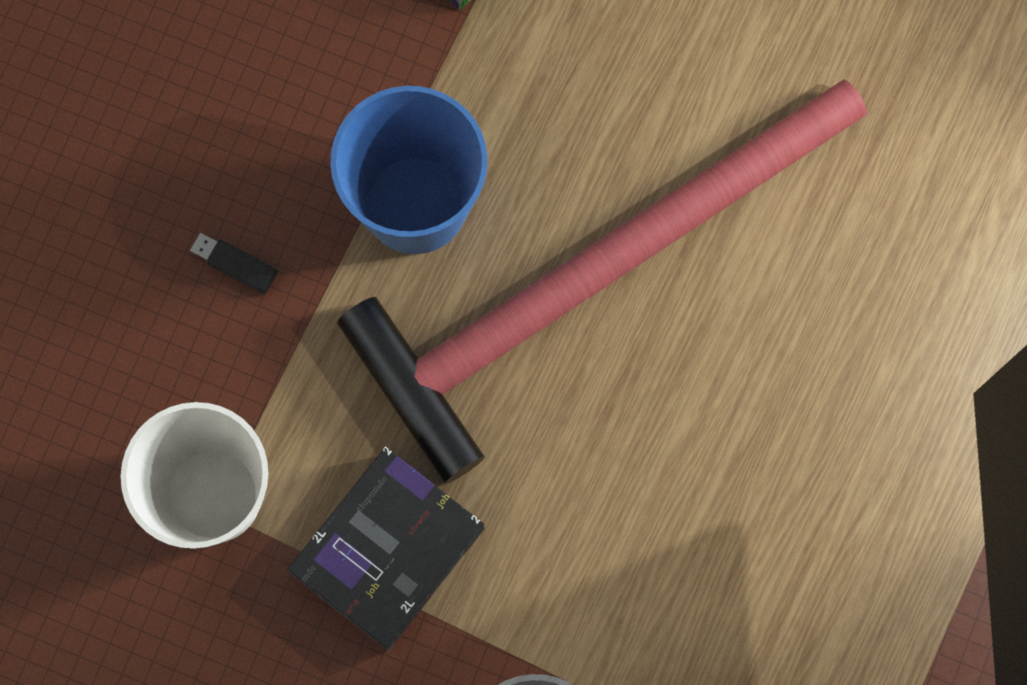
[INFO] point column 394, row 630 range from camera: 1.23 meters
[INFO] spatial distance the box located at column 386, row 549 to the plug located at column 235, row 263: 0.19 meters
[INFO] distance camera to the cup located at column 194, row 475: 1.27 meters
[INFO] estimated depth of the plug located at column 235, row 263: 1.29 meters
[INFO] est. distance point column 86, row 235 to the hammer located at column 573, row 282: 0.28 meters
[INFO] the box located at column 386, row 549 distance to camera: 1.24 meters
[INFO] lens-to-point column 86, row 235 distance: 1.31 meters
